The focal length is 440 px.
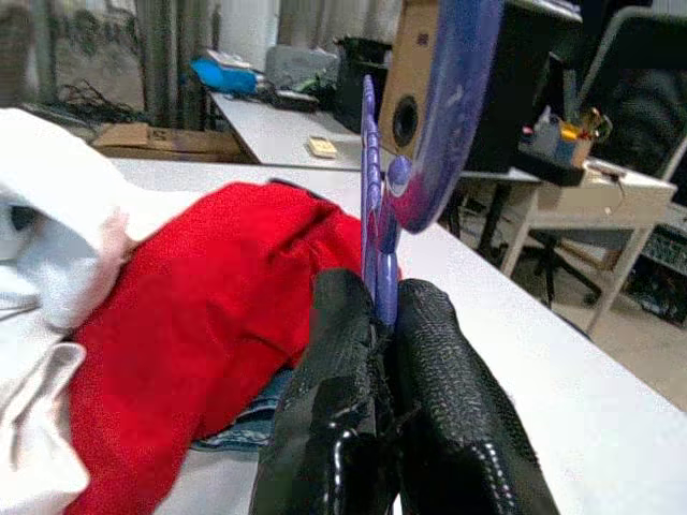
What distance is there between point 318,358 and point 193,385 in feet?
0.627

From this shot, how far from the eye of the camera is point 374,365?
67 mm

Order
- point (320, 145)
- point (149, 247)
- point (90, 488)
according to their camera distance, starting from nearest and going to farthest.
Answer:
point (90, 488), point (149, 247), point (320, 145)

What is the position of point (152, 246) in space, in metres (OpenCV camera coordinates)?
(-0.123, -0.005, 0.284)

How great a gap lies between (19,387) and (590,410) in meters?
0.402

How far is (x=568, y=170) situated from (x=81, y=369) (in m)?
1.029

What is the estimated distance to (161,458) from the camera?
0.210 metres

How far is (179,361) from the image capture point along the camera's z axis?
237 mm

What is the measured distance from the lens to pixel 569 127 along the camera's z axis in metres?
1.081

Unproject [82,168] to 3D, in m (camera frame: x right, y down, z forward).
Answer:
(-0.142, -0.047, 0.239)

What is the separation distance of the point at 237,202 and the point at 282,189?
0.128 feet

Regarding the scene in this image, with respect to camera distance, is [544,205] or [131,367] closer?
[131,367]

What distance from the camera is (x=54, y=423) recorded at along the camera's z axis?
23.0 cm

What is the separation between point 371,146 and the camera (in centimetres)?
16.0

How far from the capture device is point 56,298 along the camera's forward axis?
0.246 m

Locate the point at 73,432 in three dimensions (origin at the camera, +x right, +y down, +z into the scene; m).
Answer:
(-0.137, 0.091, 0.223)

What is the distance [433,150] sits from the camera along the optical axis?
0.179 ft

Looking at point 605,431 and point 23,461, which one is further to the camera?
point 605,431

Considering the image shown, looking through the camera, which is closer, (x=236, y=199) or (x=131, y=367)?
(x=131, y=367)

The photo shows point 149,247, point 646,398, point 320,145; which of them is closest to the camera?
point 149,247

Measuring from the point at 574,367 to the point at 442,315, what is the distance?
40.5cm

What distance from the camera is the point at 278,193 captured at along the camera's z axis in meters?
0.335

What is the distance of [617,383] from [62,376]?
44.1 centimetres
